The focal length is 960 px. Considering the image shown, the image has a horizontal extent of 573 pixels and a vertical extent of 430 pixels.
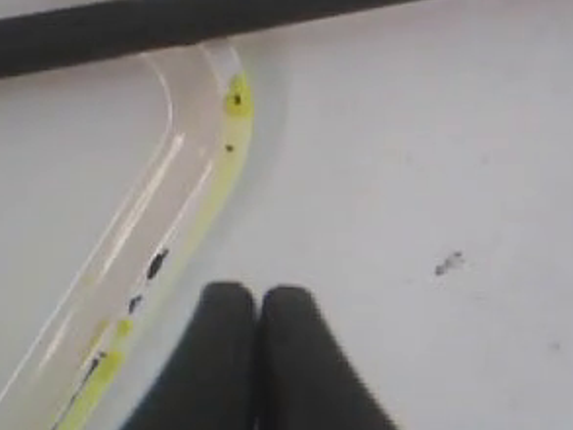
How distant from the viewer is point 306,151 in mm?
224

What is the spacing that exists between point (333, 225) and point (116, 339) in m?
0.058

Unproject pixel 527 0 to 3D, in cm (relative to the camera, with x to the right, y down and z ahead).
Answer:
(5.5, -4.9, 22.0)

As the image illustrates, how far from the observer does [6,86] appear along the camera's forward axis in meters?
0.221

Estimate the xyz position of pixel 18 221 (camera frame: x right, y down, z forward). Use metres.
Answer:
(-0.063, 0.002, 0.226)

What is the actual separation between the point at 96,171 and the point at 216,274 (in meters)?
0.037

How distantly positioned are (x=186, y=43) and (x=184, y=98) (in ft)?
0.061

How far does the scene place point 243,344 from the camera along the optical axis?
0.334 feet

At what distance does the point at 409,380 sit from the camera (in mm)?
231

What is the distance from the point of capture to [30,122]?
8.76 inches

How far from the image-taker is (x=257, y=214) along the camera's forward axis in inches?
8.91

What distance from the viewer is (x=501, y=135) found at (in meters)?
0.224

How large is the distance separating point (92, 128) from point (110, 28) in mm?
31

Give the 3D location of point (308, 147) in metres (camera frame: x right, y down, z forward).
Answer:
(0.005, -0.016, 0.224)

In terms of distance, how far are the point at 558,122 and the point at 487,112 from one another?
0.053 feet

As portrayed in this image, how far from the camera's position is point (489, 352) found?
0.755ft

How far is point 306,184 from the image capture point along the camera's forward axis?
8.87 inches

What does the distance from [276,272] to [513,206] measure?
57 mm
